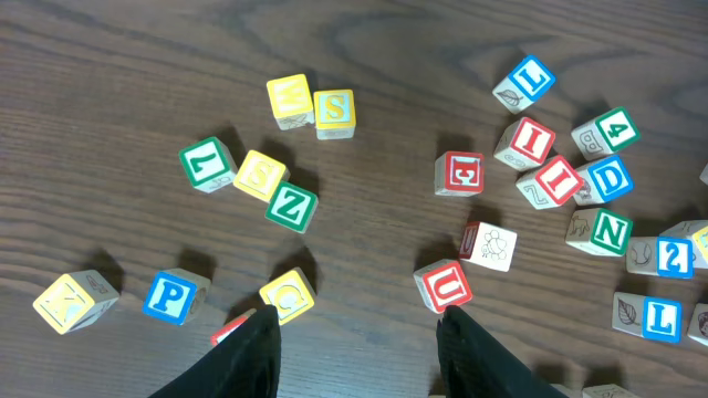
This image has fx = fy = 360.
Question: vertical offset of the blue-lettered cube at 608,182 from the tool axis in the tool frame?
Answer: Down by 1.5 inches.

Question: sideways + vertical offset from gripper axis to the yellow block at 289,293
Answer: Left by 1.9 inches and down by 3.9 inches.

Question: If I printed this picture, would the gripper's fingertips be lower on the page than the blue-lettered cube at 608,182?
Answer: Yes.

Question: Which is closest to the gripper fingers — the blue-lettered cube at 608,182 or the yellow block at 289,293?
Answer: The yellow block.

